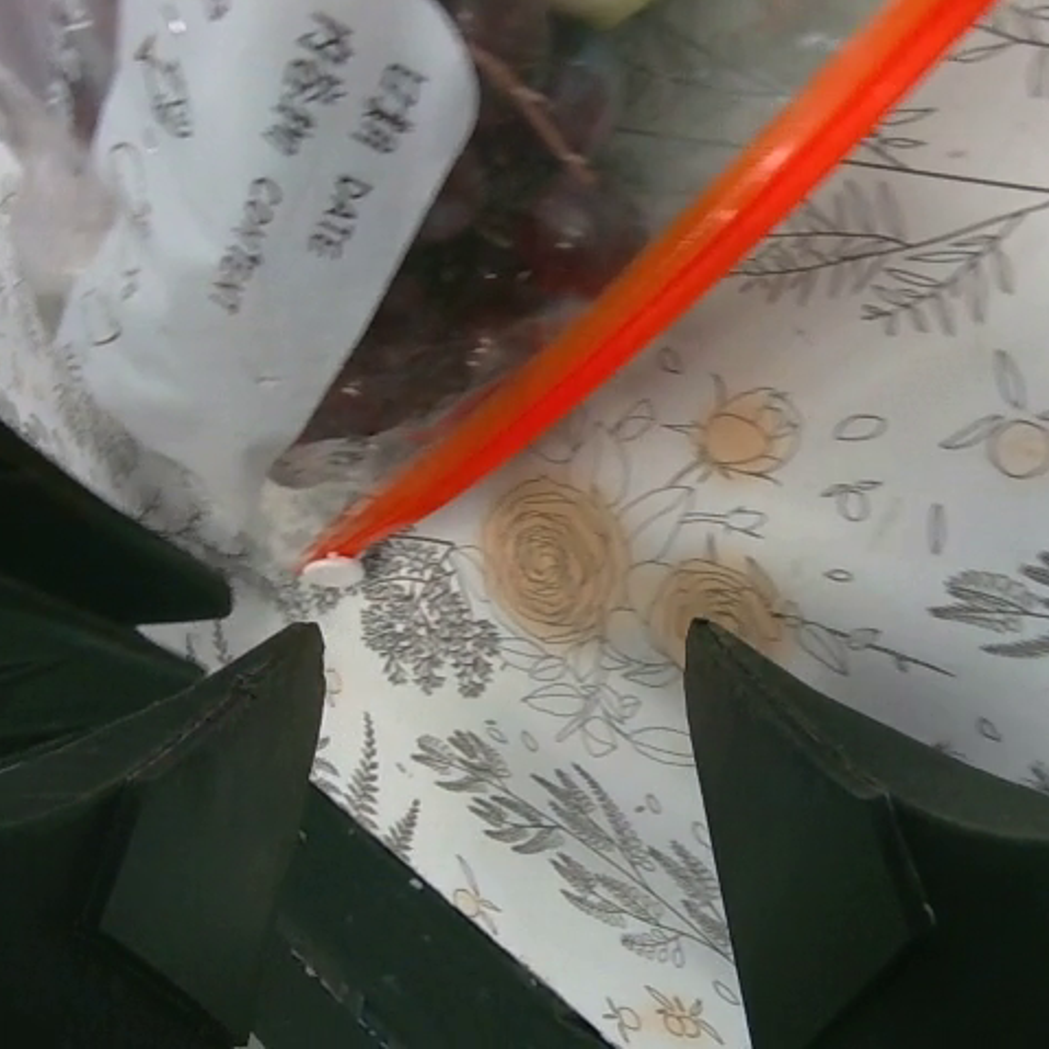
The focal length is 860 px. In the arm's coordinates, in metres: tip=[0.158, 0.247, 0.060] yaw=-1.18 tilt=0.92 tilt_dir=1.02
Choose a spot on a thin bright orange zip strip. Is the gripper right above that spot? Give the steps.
Thin bright orange zip strip: at (912, 31)
Where the gripper would land: (640, 592)
Gap right in the image ≈ 0.059 m
Gap up in the image ≈ 0.087 m
Image right, in the arm's axes = (cos(yaw), sin(yaw)) = (cos(-1.18), sin(-1.18)) = (0.381, -0.925)
Image up, in the arm's axes = (-sin(yaw), cos(yaw)) = (0.925, 0.381)
Move = gap right × image right + gap up × image up = 0.059 × (0.381, -0.925) + 0.087 × (0.925, 0.381) = (0.103, -0.021) m
Goal = tip + move = (0.158, 0.247) + (0.103, -0.021) = (0.261, 0.226) m
Distance to move = √(0.103² + (-0.021)²) = 0.105 m
Lined up (within 0.02 m)? 0.105 ≥ 0.02, so no
